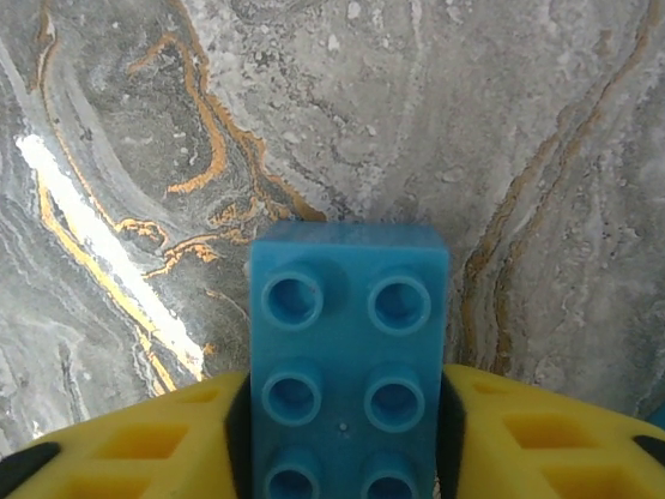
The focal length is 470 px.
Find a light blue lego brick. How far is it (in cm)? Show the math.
Location: (346, 298)
Edge pixels: (252, 360), (441, 360)
Size in the image = 441 - 252 = 189 px
Real size ≈ 3.1 cm
Depth = focal length · real size / size in the image = 470 · 3.1 / 189 = 7.7 cm
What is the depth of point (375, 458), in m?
0.077
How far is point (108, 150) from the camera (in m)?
0.093
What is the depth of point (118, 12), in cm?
8.9
